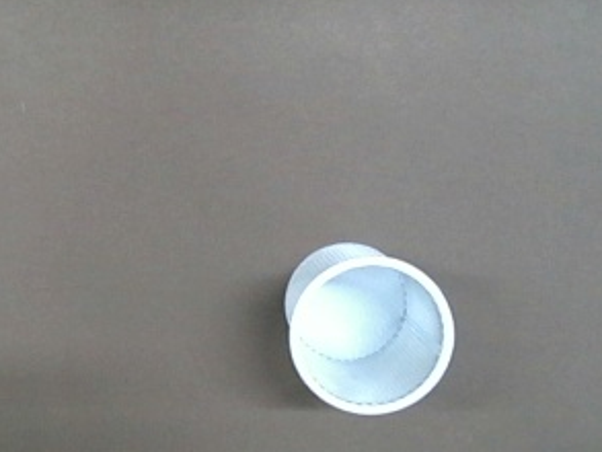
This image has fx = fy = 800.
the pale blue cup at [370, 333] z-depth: 54.5 cm
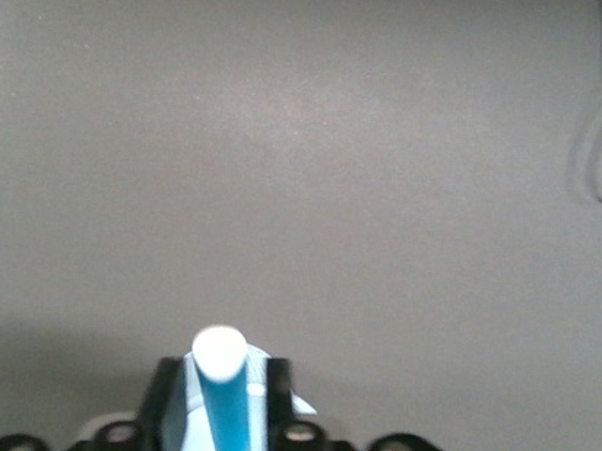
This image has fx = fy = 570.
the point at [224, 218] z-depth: 33.6 cm
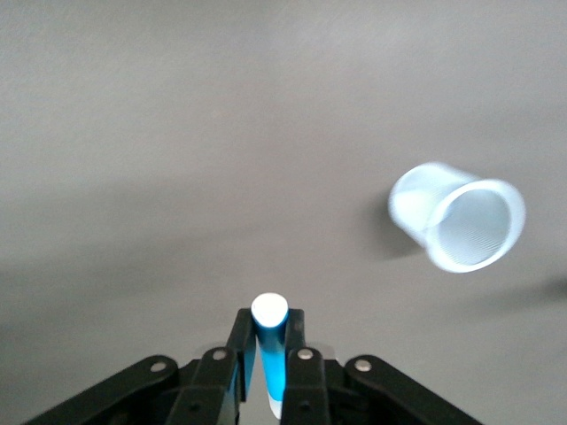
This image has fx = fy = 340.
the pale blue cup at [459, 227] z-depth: 38.4 cm
